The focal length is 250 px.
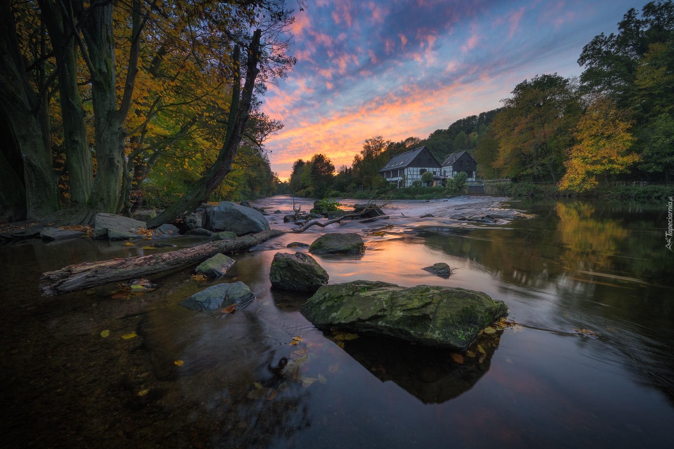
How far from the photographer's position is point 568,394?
197cm

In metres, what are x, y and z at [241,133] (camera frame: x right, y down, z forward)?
(-3.32, -3.14, 8.54)

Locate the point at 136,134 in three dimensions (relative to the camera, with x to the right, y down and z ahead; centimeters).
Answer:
(-973, -435, 1198)

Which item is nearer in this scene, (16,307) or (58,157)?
(16,307)

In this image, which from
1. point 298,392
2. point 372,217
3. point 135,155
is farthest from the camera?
point 372,217

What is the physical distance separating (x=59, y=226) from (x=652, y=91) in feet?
161

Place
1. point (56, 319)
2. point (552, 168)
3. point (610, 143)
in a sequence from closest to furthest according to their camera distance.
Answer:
point (56, 319)
point (610, 143)
point (552, 168)

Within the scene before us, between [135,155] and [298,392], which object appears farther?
[135,155]

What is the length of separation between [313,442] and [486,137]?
6464 cm

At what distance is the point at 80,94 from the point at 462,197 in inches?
1794

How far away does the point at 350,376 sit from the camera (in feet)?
7.08

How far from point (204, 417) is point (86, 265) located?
10.4ft

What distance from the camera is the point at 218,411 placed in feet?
5.70

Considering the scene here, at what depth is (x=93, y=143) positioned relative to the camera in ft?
40.4

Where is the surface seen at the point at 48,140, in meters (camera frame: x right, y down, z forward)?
(-10.88, -3.17, 9.30)

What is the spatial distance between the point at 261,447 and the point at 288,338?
125 centimetres

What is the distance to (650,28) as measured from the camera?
30391mm

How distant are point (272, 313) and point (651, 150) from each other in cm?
4028

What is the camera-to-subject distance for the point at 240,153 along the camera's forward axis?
18.5 meters

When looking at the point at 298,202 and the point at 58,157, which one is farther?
the point at 298,202

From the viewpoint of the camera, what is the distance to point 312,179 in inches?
2510

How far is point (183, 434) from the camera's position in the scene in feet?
5.06

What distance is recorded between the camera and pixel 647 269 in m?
5.52
